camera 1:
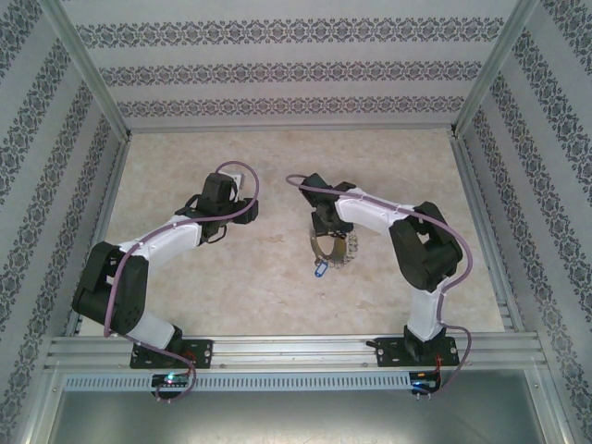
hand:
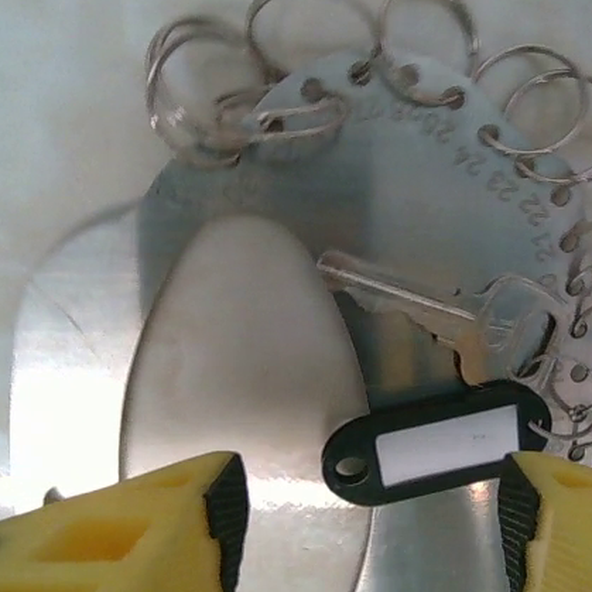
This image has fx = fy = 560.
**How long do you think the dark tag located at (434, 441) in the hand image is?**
about 1.9 inches

